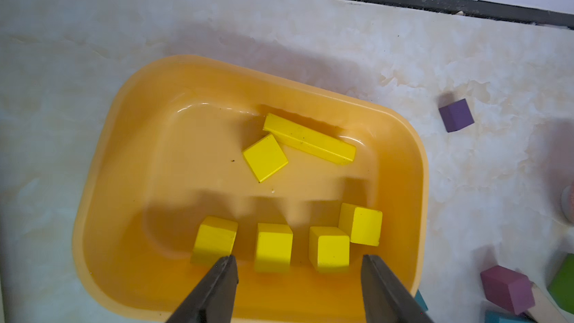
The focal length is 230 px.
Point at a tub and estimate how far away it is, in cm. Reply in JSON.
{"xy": [108, 165], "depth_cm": 15.0}
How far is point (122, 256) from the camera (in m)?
0.160
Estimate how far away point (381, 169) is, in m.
0.249
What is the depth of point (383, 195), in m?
0.239
